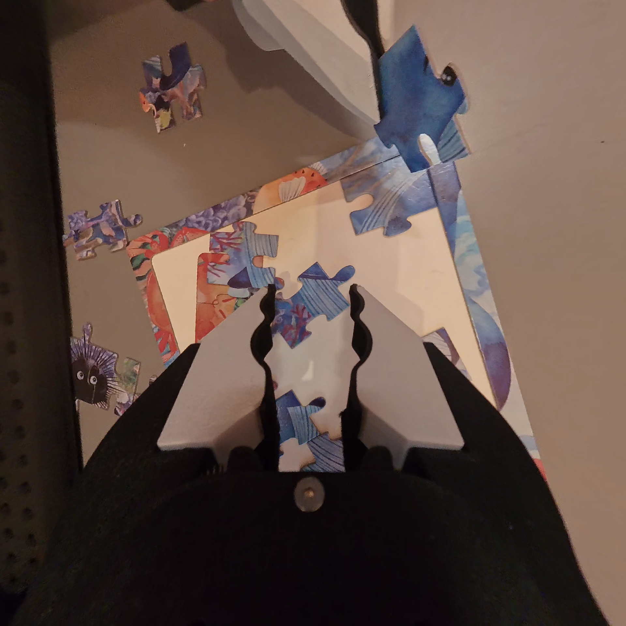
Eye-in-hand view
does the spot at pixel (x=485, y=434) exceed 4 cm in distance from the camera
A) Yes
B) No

A

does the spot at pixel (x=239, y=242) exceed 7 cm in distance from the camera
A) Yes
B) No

A

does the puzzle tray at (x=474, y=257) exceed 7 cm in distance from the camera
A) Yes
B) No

A

